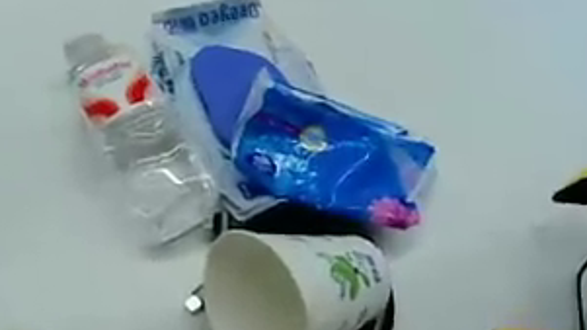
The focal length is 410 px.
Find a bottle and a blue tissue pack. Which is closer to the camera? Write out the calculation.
Bottle: at (168, 188), depth ~ 23.4 cm
Blue tissue pack: at (307, 149), depth ~ 27.0 cm
Compare the depths: 23.4 < 27.0
Closer to the camera: bottle
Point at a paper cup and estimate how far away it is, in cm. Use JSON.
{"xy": [285, 295], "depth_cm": 16.4}
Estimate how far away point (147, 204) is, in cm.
23.7
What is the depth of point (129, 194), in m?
0.240
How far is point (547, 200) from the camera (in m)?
0.336
